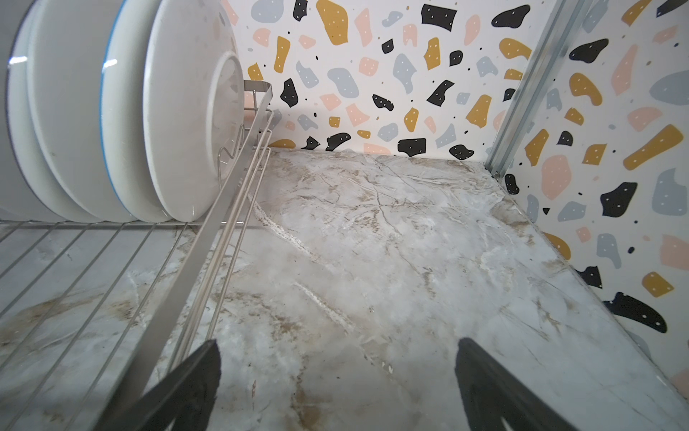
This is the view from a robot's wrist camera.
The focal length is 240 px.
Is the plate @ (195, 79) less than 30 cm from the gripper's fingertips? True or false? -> true
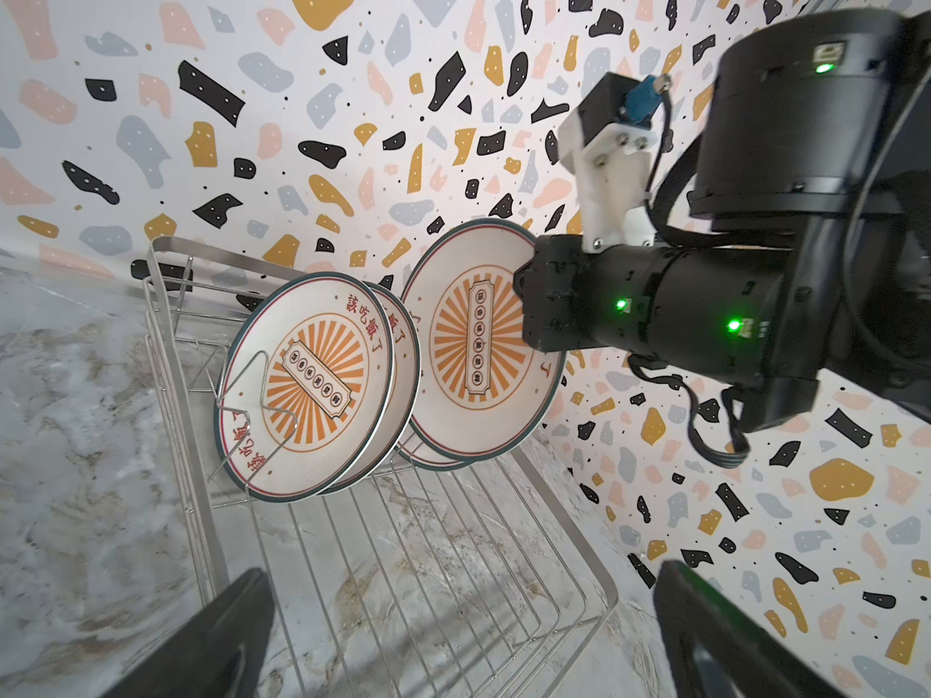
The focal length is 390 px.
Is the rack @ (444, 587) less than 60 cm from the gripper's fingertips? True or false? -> true
